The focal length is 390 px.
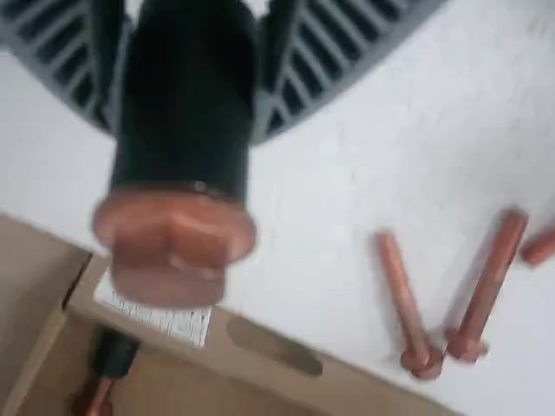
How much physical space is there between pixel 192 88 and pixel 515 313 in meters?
0.282

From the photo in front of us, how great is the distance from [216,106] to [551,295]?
291 millimetres

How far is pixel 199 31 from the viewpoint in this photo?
11.1cm

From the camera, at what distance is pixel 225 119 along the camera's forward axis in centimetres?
10.7

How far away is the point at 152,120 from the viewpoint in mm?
104

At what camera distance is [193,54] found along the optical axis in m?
0.108

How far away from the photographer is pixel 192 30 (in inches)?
4.37

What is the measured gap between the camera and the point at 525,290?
0.284 m

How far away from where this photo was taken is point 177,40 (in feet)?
0.361

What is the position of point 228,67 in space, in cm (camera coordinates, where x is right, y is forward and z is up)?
(-1.2, 11.0, 3.8)

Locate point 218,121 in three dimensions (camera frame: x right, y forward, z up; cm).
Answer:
(-1.4, 10.5, 2.1)

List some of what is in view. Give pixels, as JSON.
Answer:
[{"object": "black cylindrical plastic sleeve", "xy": [181, 160]}, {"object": "copper-coloured metal bolt", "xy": [173, 239]}]

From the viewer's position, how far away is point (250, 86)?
115mm
